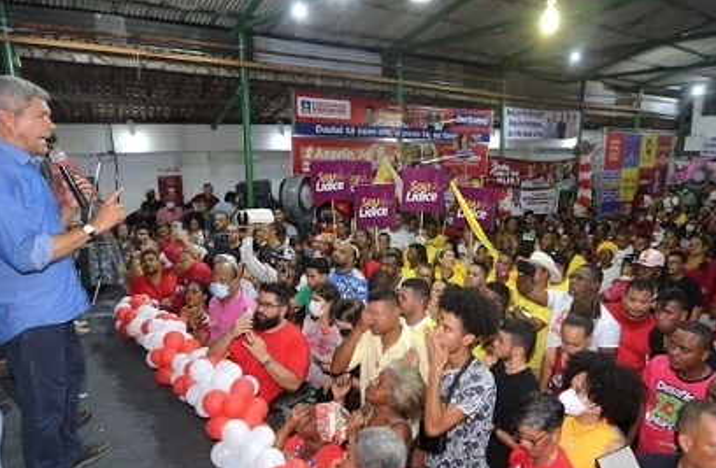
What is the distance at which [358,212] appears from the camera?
22.6 ft

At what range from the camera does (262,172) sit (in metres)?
13.9

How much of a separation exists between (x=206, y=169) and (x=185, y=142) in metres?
1.07

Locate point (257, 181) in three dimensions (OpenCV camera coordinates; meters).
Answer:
(-2.40, -1.23, 12.51)

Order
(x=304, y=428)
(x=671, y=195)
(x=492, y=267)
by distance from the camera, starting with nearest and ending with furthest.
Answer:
(x=304, y=428), (x=492, y=267), (x=671, y=195)

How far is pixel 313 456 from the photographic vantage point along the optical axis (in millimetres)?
3011

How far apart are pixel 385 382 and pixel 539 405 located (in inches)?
29.9

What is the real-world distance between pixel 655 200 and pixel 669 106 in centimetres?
829

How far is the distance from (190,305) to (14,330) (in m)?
3.03

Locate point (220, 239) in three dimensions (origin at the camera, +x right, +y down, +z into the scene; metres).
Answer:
(-1.91, 0.09, 7.26)

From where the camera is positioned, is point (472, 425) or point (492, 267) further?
point (492, 267)

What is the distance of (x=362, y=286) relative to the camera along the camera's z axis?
16.7 feet

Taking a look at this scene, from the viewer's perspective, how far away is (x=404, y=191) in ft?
24.0

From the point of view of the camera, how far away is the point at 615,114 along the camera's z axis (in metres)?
18.0

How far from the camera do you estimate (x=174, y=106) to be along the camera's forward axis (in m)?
11.3

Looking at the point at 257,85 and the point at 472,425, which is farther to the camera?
the point at 257,85

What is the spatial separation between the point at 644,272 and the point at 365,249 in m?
3.41

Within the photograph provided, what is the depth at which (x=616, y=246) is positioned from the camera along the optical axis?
6760 millimetres

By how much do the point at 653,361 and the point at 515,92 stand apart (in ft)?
44.4

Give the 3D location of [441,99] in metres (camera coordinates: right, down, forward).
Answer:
(2.19, -3.50, 13.74)

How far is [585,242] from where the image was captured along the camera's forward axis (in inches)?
328

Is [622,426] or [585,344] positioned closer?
[622,426]

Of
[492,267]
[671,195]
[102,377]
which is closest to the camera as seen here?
[102,377]
